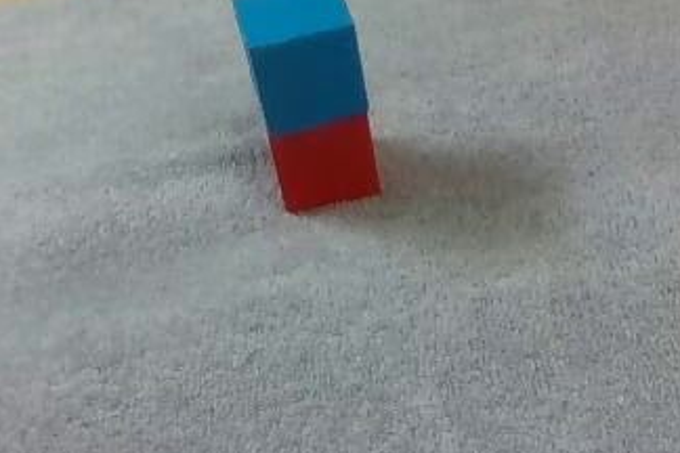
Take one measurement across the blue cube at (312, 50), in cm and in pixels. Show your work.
Physical size ≈ 3.9 cm
Opposite edges: (250, 68), (355, 39)
Apparent size = √((355 − 250)² + (68 − 39)²) = 109 px
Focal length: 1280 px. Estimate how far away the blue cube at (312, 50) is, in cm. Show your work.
Depth = focal length × physical size ÷ apparent size = 1280 × 3.9 ÷ 109 = 45.8 cm
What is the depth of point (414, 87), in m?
0.561
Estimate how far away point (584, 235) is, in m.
0.475
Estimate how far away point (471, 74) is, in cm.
56.3
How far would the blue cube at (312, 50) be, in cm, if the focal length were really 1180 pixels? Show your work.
Depth = focal length × physical size ÷ apparent size = 1180 × 3.9 ÷ 109 = 42.2 cm
